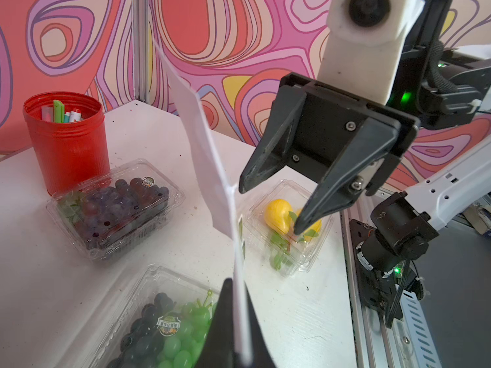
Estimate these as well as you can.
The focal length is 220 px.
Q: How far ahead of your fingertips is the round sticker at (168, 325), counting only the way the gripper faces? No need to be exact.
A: 8 cm.
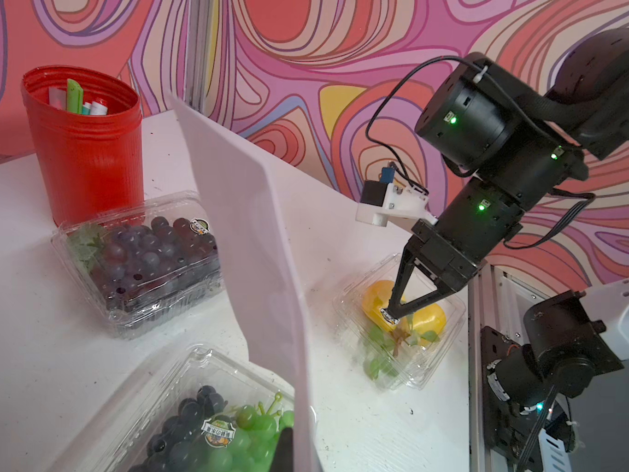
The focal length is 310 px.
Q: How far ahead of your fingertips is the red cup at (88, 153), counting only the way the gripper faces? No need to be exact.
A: 28 cm.
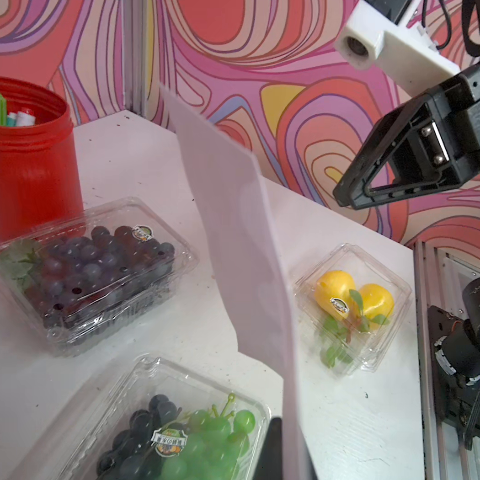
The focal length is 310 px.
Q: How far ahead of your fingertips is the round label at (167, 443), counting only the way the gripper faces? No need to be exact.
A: 8 cm.
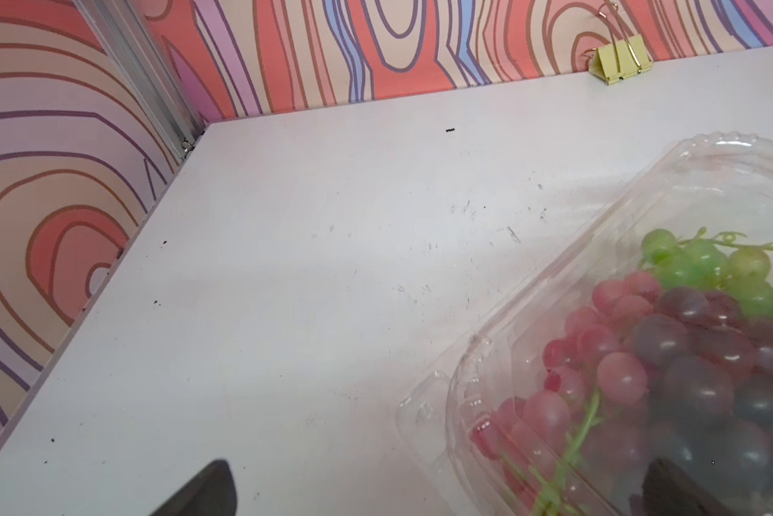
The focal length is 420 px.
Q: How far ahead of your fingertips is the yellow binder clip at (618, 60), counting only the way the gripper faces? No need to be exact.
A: 38 cm.
